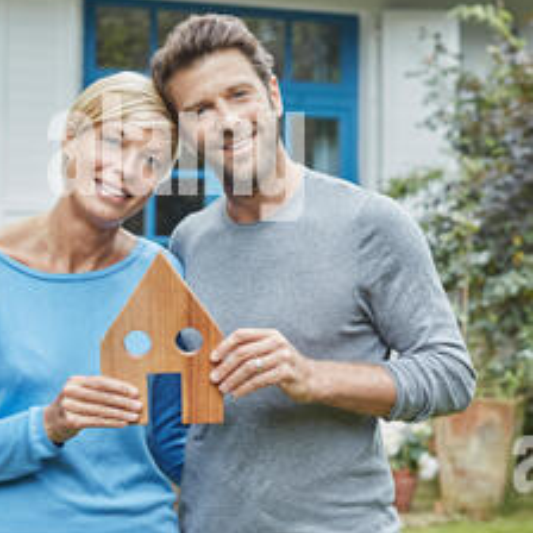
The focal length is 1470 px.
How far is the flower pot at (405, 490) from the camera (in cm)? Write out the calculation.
Edges: (404, 467), (408, 513)
Real size ≈ 19.2 cm
Apparent size = √((408 − 404)² + (513 − 467)²) = 46 px
Distance from the camera = focal length × real size ÷ apparent size = 1470 × 19.2 ÷ 46 = 613.6 cm
